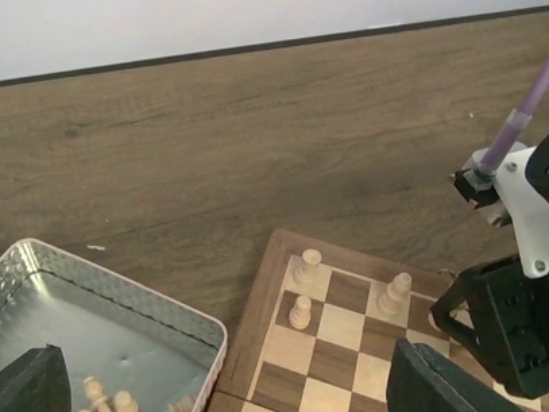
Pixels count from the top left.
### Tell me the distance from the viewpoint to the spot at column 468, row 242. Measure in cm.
Depth: 48.8 centimeters.

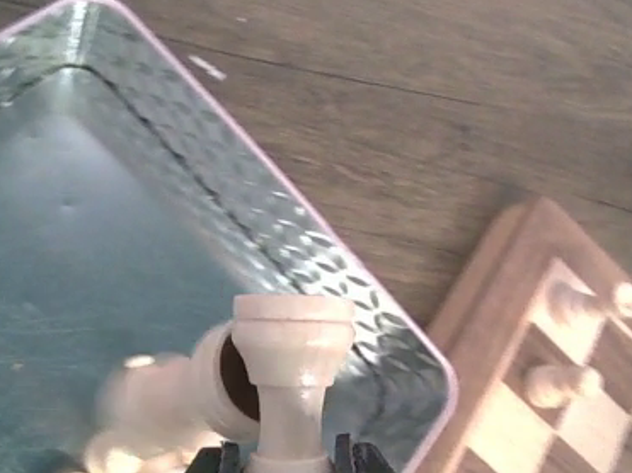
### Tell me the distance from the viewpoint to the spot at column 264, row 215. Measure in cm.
Depth: 22.5 centimeters.

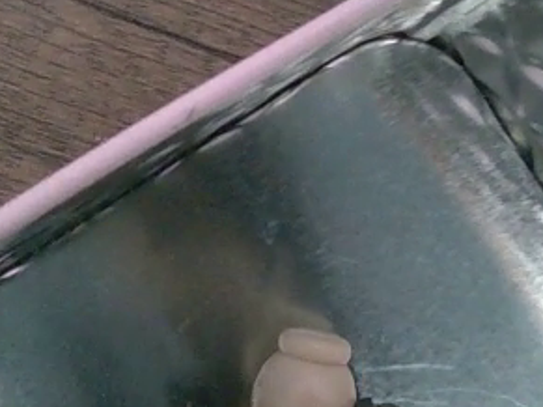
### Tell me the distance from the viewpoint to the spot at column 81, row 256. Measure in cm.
Depth: 9.9 centimeters.

